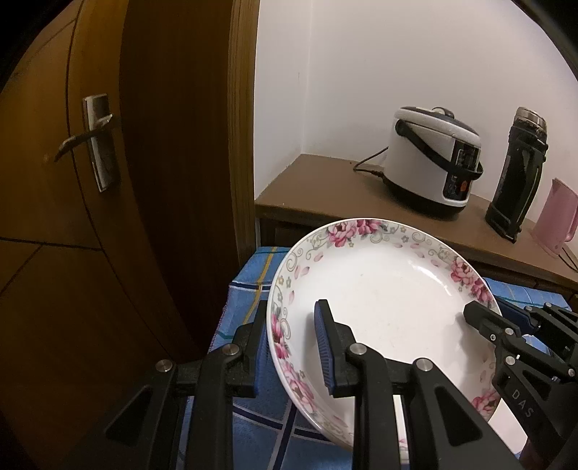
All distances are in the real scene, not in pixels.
distance from the spot at pixel (330, 371) to the spot at pixel (418, 181) ... 396 millimeters
the spot at pixel (211, 164) depth estimate ... 255 millimeters
the spot at pixel (418, 181) distance from viewpoint ... 352 millimeters
how much farther the spot at pixel (141, 127) is than the spot at pixel (448, 306) ... 96 millimeters
distance from camera to the spot at pixel (330, 371) ... 72 millimeters
the spot at pixel (415, 196) z-depth ... 370 millimeters
measured depth of the spot at pixel (146, 111) ... 222 millimeters
